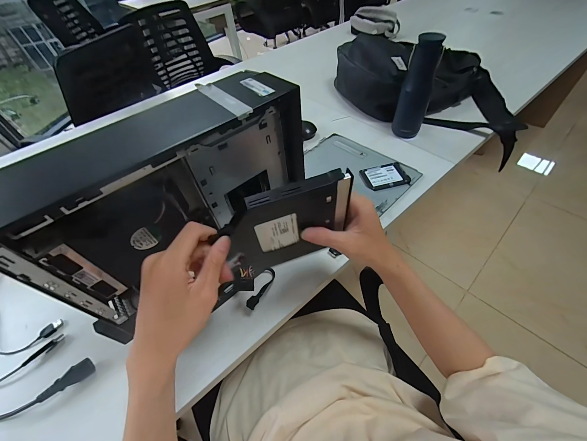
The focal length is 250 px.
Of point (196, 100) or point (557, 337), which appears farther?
point (557, 337)

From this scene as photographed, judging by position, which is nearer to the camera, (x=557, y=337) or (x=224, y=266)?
(x=224, y=266)

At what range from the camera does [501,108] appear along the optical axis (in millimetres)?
736

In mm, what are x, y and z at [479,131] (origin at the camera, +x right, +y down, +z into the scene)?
(498, -239, 673)

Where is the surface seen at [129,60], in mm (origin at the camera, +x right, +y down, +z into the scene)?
(-696, -677, 1068)

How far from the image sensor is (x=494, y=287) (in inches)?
43.22

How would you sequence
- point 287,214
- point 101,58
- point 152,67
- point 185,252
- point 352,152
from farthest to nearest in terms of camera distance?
1. point 152,67
2. point 101,58
3. point 352,152
4. point 287,214
5. point 185,252

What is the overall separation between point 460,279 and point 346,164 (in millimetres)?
987

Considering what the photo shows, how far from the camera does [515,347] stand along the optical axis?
1.051 m

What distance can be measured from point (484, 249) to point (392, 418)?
45.47 inches

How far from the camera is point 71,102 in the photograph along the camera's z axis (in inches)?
35.83

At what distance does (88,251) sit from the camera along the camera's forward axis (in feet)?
0.814

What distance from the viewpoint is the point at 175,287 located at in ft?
0.740

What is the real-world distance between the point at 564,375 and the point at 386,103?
48.55 inches

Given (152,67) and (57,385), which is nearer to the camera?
(57,385)

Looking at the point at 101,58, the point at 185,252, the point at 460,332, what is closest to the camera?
the point at 185,252

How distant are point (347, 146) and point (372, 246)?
1.419 ft

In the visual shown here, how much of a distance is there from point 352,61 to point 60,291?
0.847 m

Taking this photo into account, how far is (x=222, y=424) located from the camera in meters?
0.423

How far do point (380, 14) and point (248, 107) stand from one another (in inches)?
55.30

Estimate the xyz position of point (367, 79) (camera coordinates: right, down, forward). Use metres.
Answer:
(0.204, -0.390, 0.697)

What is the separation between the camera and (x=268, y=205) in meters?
0.242

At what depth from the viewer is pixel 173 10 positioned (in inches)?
63.99
